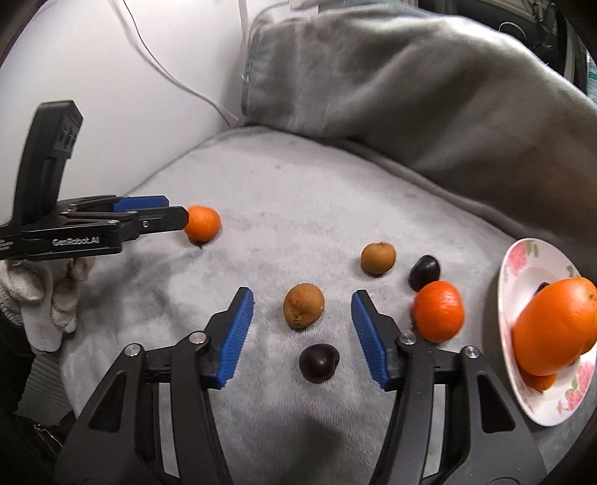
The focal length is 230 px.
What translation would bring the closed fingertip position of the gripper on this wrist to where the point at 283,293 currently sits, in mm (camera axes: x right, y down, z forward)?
(-13, 6, 36)

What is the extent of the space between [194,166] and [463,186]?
0.360m

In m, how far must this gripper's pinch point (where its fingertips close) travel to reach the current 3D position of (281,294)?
0.038

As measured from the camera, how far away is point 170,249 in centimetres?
19.8

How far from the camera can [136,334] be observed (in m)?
0.137

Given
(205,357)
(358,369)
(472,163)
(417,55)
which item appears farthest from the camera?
(472,163)

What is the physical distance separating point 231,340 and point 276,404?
0.223 ft

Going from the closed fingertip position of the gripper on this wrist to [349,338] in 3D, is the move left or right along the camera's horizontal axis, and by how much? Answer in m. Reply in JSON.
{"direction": "right", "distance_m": 0.031}

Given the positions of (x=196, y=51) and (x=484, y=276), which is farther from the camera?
(x=196, y=51)

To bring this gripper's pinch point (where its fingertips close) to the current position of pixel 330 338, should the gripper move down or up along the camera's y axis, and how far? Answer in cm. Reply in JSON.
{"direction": "down", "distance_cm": 3.1}

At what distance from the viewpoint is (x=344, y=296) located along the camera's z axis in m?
0.159

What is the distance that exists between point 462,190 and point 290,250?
0.208m

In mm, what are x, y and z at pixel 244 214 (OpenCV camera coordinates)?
(-55, -21, 225)

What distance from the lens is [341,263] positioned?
0.587 feet

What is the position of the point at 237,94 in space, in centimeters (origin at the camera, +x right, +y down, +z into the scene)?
(-11.6, -26.2, 36.0)

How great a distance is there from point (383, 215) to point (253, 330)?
0.155 m

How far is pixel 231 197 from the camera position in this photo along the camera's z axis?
24.6 centimetres

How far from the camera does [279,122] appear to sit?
13.34 inches

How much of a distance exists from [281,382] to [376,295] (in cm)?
9.0

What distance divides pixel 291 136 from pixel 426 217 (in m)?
0.238

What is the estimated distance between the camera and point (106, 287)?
167 millimetres

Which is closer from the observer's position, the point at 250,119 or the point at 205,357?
the point at 205,357

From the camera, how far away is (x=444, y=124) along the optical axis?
0.623 feet

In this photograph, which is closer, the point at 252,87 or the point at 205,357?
the point at 205,357

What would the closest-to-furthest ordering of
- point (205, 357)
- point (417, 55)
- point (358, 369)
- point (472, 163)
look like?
1. point (205, 357)
2. point (358, 369)
3. point (417, 55)
4. point (472, 163)

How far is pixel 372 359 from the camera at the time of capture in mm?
77

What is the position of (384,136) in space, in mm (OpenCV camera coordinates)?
(105, -123, 252)
